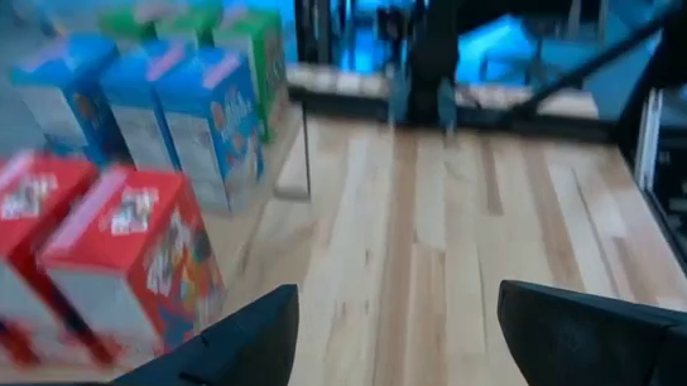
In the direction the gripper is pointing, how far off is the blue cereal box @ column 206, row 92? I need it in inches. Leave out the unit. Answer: 8.3
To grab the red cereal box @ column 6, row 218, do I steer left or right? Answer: left
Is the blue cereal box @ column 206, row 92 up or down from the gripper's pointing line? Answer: up
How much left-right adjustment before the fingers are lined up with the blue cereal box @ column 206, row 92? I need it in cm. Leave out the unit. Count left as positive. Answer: +12.1
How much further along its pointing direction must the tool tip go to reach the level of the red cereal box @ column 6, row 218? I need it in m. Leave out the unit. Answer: 0.087
